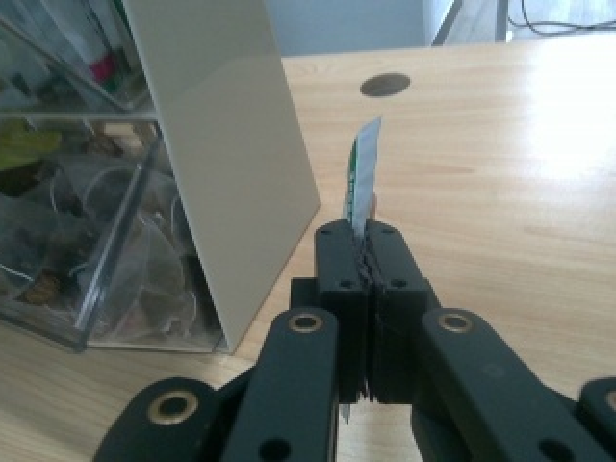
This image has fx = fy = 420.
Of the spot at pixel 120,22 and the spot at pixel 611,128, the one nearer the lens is the spot at pixel 120,22.
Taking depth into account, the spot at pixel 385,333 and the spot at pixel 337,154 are 0.28 m apart.
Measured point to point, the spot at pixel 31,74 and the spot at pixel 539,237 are 0.26 m apart.
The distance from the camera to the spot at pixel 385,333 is 0.08 m.
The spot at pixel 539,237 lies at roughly 0.24 m from the camera.
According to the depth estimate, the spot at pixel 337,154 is 0.34 m from the camera.
